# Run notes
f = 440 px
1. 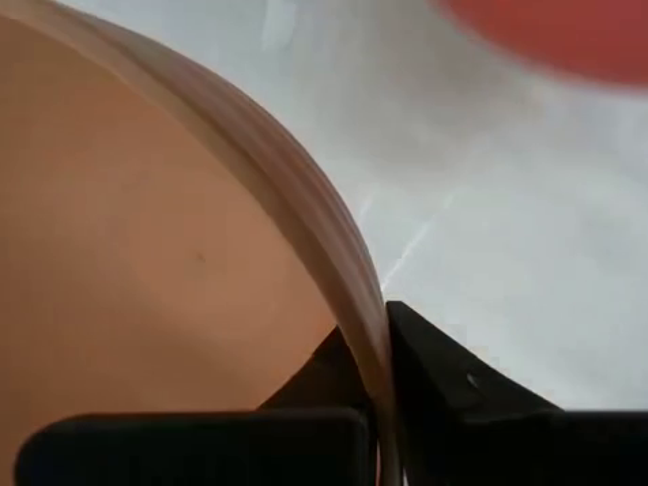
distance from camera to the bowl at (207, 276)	5.3 in
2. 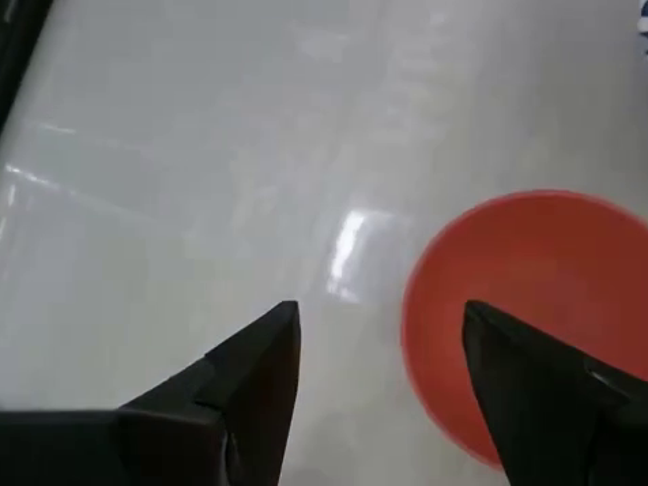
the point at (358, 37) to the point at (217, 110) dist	5.2 in
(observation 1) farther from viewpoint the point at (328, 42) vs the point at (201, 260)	The point at (328, 42)
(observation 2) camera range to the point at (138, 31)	15.9 in
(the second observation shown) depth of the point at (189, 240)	14.3 in
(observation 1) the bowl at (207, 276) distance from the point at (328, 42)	5.5 in
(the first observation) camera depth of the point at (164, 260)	5.4 in
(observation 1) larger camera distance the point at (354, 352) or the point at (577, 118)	The point at (577, 118)
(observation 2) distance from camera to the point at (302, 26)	14.4 in
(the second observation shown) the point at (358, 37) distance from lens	13.8 in
